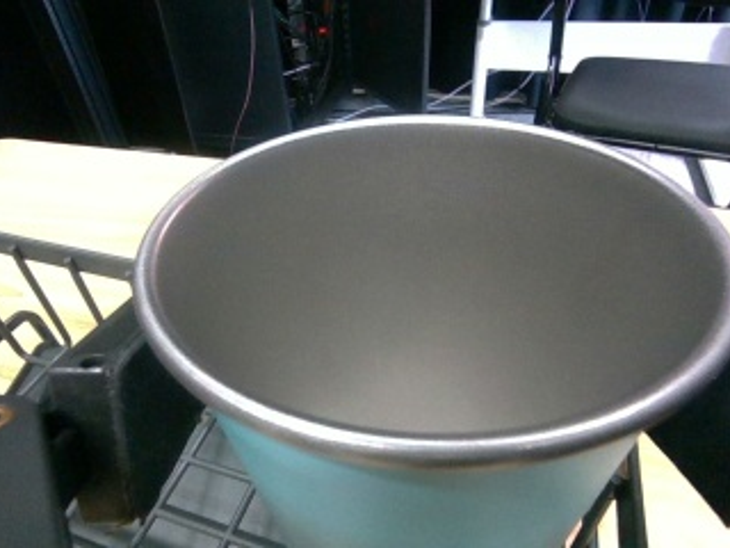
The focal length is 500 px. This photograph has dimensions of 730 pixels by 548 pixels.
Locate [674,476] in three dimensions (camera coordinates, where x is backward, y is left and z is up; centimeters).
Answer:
(-20.3, -12.7, -8.3)

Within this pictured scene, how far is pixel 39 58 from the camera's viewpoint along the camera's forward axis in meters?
1.242

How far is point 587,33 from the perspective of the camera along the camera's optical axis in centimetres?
147.2

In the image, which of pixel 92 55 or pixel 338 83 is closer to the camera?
pixel 92 55

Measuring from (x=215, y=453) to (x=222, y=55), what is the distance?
51.85 inches

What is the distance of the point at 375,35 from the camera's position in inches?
66.75

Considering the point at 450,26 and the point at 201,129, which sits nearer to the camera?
the point at 201,129

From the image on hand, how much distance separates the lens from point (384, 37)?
64.74 inches

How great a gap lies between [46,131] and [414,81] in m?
1.049

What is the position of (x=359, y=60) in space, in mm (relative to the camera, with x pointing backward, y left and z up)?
(-1888, 21, 814)

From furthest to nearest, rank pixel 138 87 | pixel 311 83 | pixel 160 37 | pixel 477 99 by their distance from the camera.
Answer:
pixel 311 83
pixel 477 99
pixel 138 87
pixel 160 37

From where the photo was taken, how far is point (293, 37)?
1.726 metres

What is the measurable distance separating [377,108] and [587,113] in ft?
3.905

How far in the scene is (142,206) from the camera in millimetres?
388

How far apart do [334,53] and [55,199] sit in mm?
1669

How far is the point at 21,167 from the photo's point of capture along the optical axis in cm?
45.6

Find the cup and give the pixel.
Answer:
(434,332)

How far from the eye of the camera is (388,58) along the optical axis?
1.650 metres
